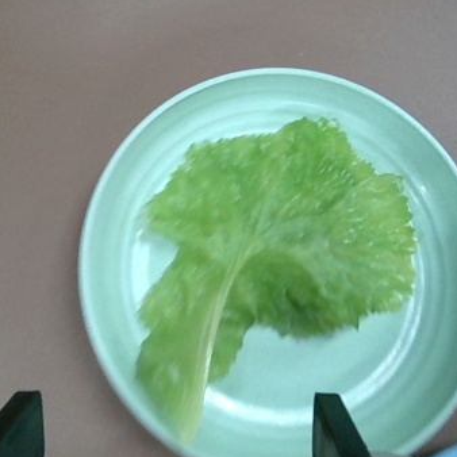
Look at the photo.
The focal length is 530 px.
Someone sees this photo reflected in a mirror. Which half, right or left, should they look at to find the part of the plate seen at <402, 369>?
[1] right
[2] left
[2]
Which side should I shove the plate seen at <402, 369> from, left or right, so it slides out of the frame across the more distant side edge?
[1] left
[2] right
[2]
